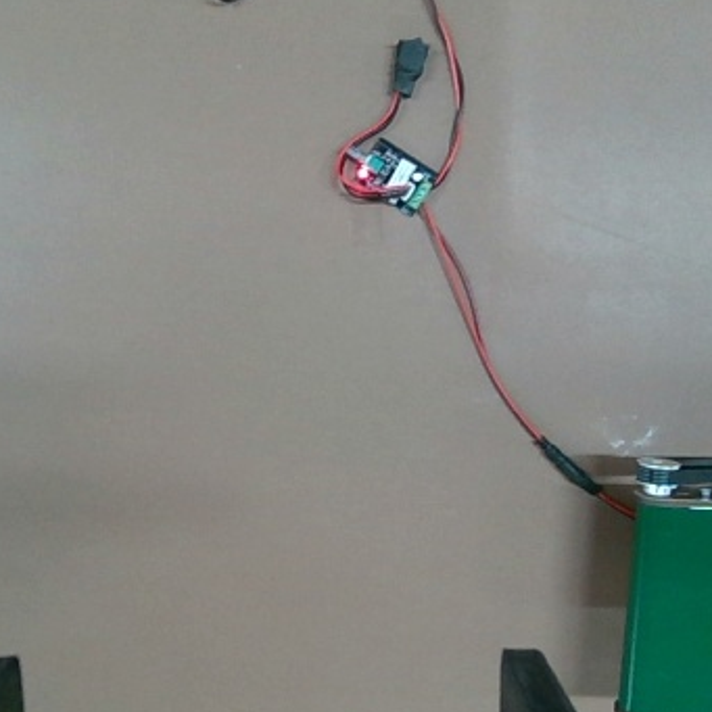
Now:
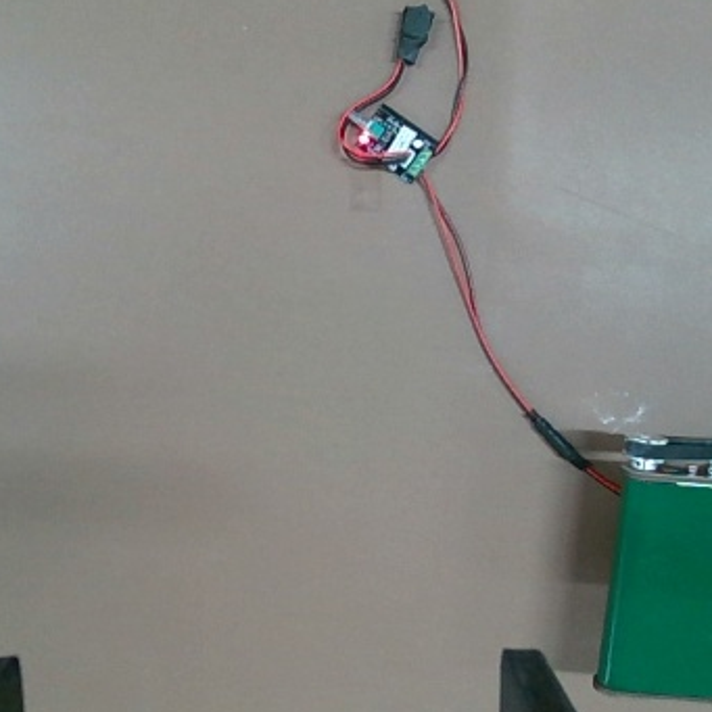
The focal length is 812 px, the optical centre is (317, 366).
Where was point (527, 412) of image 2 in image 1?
[536, 439]
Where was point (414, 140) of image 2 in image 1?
[413, 173]
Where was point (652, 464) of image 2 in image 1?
[665, 490]
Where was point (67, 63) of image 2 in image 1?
[63, 108]
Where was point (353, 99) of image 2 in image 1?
[351, 134]
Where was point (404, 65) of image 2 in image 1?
[400, 99]
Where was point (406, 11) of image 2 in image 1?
[400, 44]
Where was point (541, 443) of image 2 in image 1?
[552, 470]
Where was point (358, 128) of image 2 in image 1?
[356, 163]
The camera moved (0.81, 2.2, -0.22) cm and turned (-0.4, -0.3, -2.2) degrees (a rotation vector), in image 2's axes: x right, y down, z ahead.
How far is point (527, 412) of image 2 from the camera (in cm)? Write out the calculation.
Same point in image 1: (536, 439)
Lens distortion: small
Corrected for the turn = (536, 439) rotated by (0.4, 0.3, 2.2) degrees = (538, 442)
Disparity in y = 442 − 412 = 30 px
Pixels from centre = 442 − 366 = 76 px
Depth = (focal length × move down − pixels from centre × move ahead) / disparity = (812 × 2.2 − 76 × (-0.22)) / 30 = (1786.4 − (-16.72)) / 30 = 1803.12 / 30 = 60.1 cm
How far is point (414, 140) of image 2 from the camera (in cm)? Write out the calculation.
Same point in image 1: (413, 173)
Lens distortion: small
Corrected for the turn = (413, 173) rotated by (0.4, 0.3, 2.2) degrees = (425, 171)
Disparity in y = 171 − 140 = 31 px
Pixels from centre = 171 − 366 = -195 px
Depth = (focal length × move down − pixels from centre × move ahead) / disparity = (812 × 2.2 − (-195) × (-0.22)) / 31 = (1786.4 − 42.9) / 31 = 1743.5 / 31 = 56.2 cm
